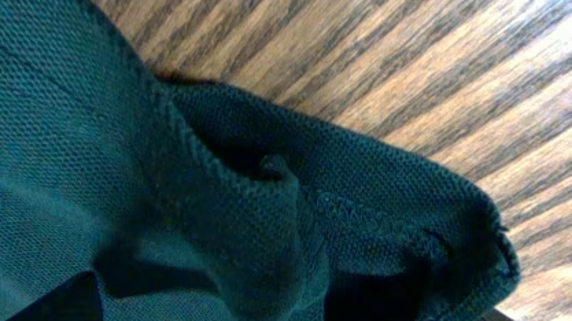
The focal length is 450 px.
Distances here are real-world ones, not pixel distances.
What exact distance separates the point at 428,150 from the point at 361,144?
1.2 centimetres

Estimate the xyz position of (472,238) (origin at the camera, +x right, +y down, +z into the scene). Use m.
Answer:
(0.033, 0.014, 0.082)

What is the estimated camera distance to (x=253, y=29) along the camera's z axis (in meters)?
0.066

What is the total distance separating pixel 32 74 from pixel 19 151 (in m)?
0.017

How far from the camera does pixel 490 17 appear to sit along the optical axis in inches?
2.46

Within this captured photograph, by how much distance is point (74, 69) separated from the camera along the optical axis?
64 millimetres

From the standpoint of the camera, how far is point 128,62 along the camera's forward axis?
6.2cm

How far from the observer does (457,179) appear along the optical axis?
0.078 m

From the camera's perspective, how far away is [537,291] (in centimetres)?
9.6

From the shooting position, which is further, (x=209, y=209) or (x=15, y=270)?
(x=15, y=270)

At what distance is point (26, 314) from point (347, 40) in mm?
67

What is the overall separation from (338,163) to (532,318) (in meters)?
0.062

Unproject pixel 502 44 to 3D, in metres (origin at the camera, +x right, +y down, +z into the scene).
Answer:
(0.032, -0.017, 0.065)

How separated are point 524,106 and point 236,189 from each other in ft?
0.154

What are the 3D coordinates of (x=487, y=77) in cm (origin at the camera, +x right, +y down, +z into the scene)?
(3.1, -1.3, 6.8)

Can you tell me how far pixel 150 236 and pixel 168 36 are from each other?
0.135ft

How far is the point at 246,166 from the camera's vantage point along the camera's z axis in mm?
78

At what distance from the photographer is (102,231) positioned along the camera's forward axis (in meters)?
0.090

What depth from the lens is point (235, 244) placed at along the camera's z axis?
0.072 metres

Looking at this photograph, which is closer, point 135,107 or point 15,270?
point 135,107
